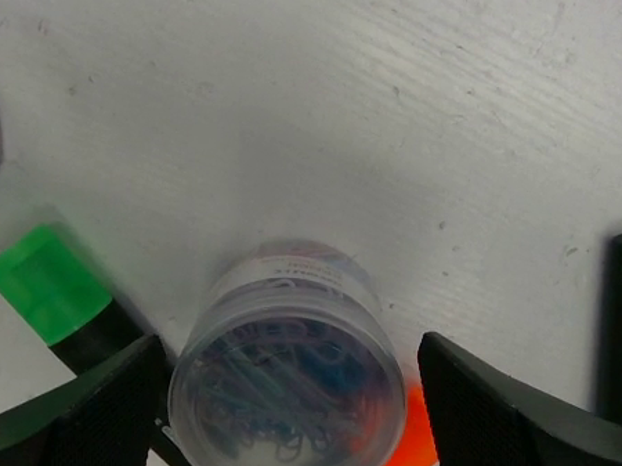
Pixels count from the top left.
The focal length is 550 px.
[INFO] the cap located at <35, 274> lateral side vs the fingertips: left
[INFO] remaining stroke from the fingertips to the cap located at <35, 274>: 0.02 m
